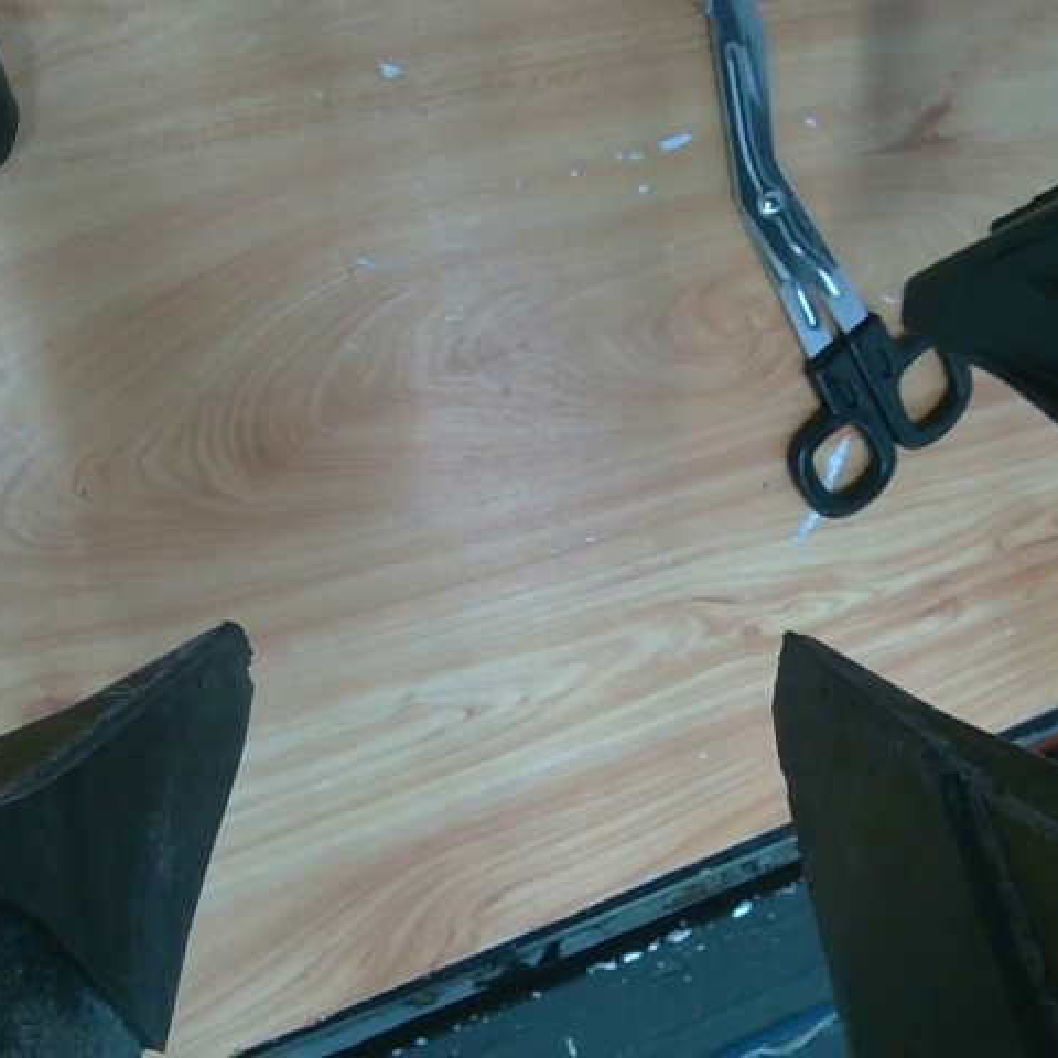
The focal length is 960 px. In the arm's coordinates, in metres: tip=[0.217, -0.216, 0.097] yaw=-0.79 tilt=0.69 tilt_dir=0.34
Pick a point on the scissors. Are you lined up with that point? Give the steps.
Scissors: pixel (858, 362)
Going straight down, the gripper lands at: (383, 510)
Gap right in the picture ≈ 0.131 m
Gap up in the picture ≈ 0.034 m
Picture right, in the arm's axes = (cos(yaw), sin(yaw)) = (cos(-0.79), sin(-0.79)) = (0.704, -0.710)
Picture up, in the arm's axes = (-sin(yaw), cos(yaw)) = (0.710, 0.704)
Move = gap right · picture right + gap up · picture up = 0.131 · (0.704, -0.710) + 0.034 · (0.710, 0.704) = (0.116, -0.069) m
Target = tip + move = (0.217, -0.216) + (0.116, -0.069) = (0.333, -0.285) m
Length of the move = √(0.116² + (-0.069)²) = 0.135 m
Lined up (within 0.02 m)? 0.135 ≥ 0.02, so no
